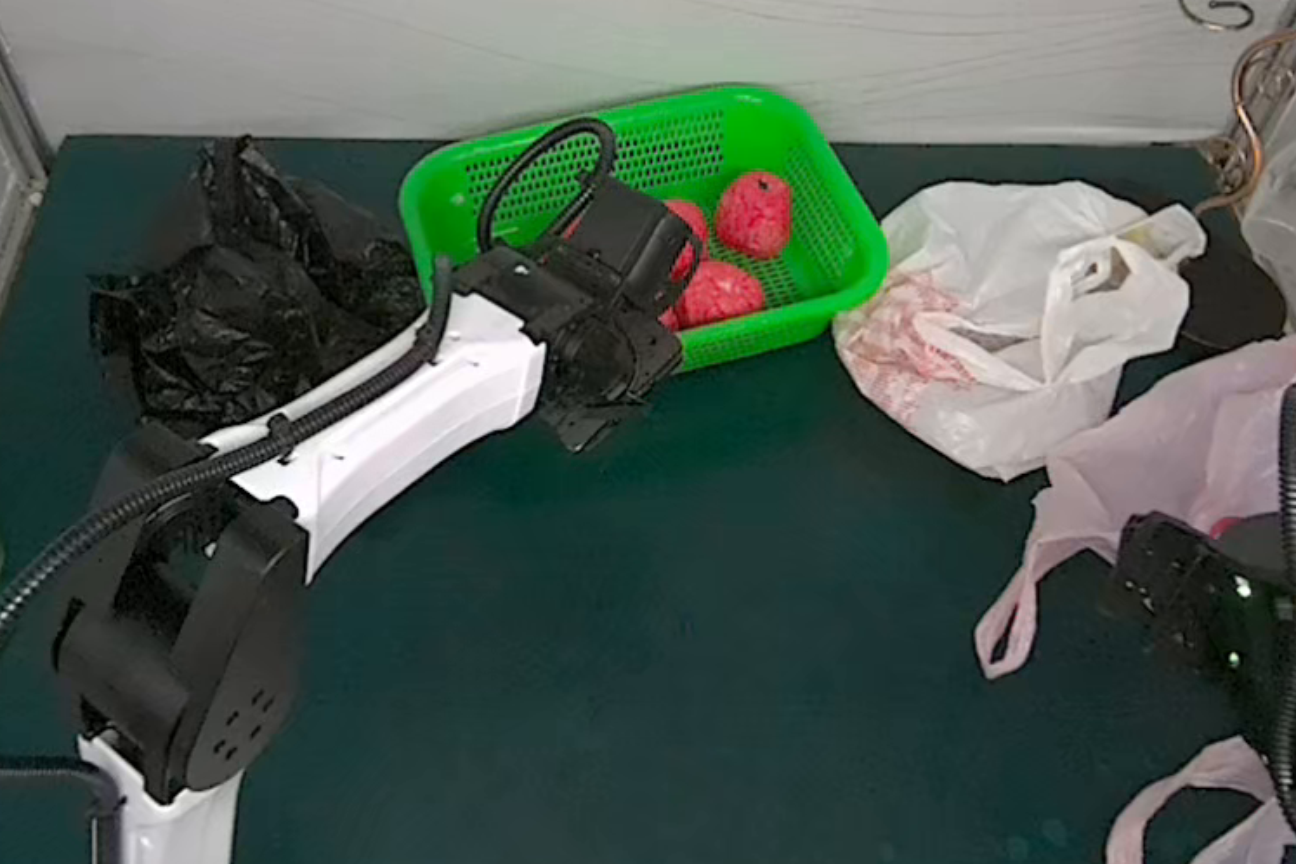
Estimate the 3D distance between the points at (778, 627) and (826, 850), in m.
0.152
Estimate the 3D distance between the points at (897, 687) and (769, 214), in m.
0.413
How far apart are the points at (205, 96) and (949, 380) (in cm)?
74.1
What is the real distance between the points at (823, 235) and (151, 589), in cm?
72.5
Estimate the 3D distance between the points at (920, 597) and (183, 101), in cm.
80.9
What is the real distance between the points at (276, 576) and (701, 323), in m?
0.596
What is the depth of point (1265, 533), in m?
0.562
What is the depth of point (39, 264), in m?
1.180
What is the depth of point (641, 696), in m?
0.915
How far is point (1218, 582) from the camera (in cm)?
55.9
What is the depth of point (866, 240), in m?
1.075
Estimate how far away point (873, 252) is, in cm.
105.5
